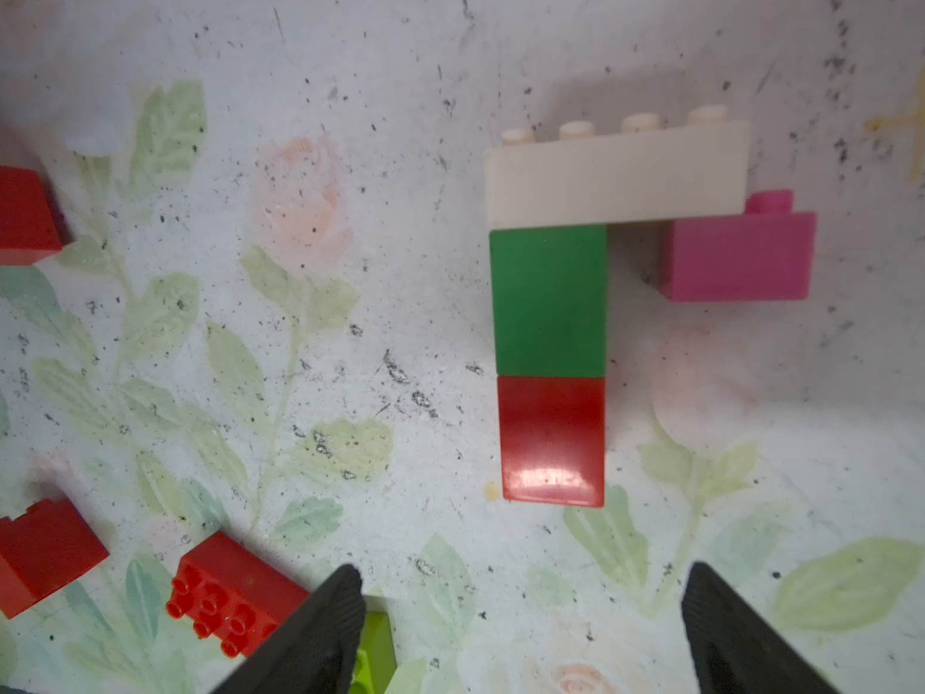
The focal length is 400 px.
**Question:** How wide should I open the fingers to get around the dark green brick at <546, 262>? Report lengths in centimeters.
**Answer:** 3.1 cm

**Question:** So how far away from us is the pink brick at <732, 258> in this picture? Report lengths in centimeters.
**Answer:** 9.7 cm

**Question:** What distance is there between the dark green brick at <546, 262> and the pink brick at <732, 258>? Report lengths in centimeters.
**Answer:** 4.6 cm

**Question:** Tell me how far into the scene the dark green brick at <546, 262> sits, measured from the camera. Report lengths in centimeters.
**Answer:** 10.6 cm

